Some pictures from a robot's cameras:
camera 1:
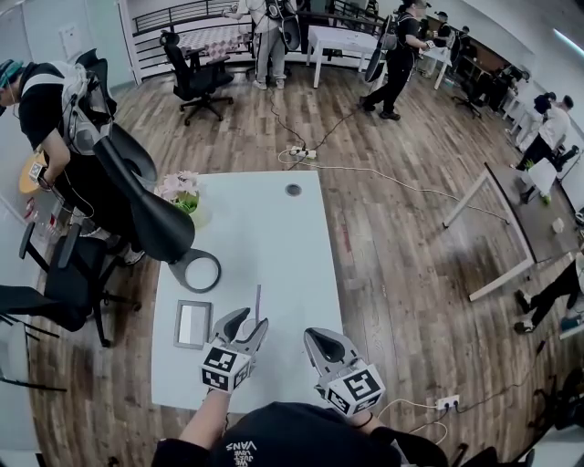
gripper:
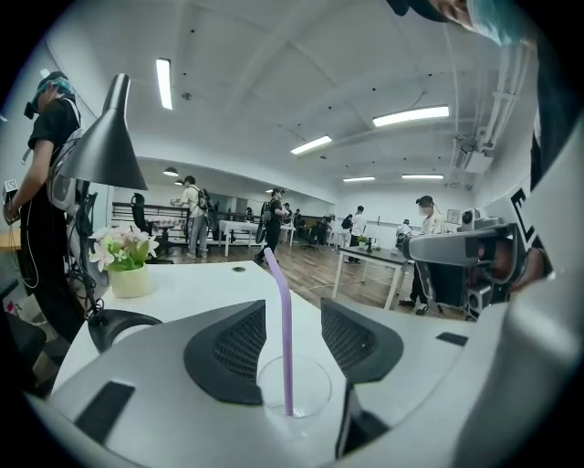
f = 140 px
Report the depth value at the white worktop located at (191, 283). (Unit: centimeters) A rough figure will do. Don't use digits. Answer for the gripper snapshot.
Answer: Forty centimetres.
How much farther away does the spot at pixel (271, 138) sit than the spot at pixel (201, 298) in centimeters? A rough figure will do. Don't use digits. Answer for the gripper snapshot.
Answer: Three hundred fifty-four centimetres.
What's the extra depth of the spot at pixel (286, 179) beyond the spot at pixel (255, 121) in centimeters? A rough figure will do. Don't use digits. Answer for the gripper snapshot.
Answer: One hundred sixty centimetres.
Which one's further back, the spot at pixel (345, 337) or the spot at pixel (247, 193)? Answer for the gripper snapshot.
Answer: The spot at pixel (247, 193).
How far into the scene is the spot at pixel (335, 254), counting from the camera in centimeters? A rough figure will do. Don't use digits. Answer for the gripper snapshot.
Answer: Four hundred sixty centimetres.
